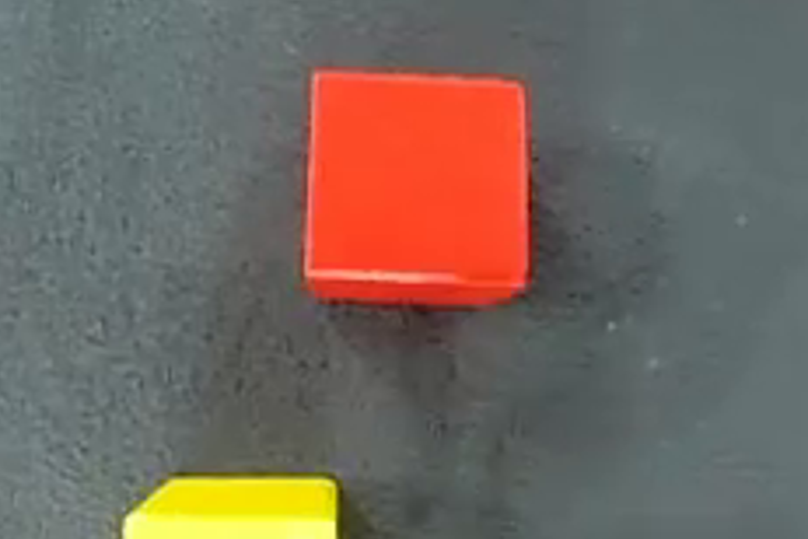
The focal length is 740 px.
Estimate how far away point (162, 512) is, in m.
0.10
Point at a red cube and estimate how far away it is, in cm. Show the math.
Position in the image: (417, 211)
Edge pixels: (309, 187), (526, 187)
Apparent size = 526 - 309 = 217 px
Physical size ≈ 2.9 cm
Distance from the camera = focal length * physical size / apparent size = 740 * 2.9 / 217 = 9.9 cm
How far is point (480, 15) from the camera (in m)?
0.12
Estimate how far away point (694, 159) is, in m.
0.12
